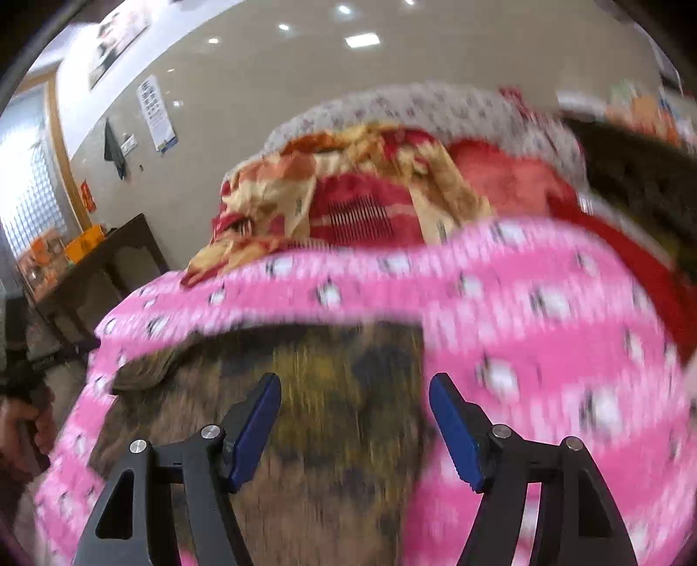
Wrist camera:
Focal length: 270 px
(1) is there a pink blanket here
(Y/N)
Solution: Y
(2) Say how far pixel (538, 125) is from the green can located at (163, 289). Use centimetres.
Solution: I can't answer that: there isn't a green can in the photo.
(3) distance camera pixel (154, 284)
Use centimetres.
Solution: From the viewpoint of this photo, pixel (154, 284) is 53.9 cm away.
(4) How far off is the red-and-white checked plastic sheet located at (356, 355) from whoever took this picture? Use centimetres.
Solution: I'd need a view that shows the red-and-white checked plastic sheet, and this one doesn't.
